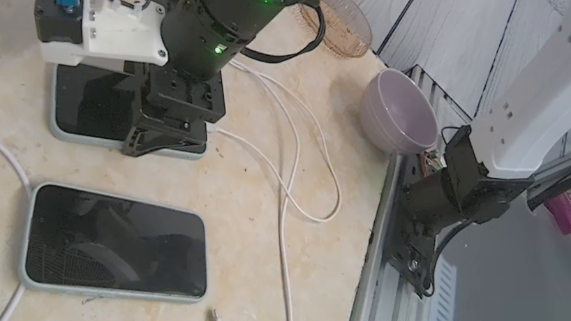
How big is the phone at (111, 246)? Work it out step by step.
Actual size ≈ 14.5 cm
Edge pixels: (26, 232), (207, 262)
Size in pixels = √((207 - 26)² + (262 - 232)²) = 183 px
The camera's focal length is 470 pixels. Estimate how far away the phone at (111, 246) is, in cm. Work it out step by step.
Depth = focal length × actual size / size in pixels = 470 × 14.5 / 183 = 37.2 cm
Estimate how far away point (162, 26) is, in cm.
34.1
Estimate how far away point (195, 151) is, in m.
0.425
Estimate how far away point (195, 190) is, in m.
0.430
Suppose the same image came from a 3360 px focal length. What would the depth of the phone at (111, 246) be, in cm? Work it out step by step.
Depth = focal length × actual size / size in pixels = 3360 × 14.5 / 183 = 266.2 cm
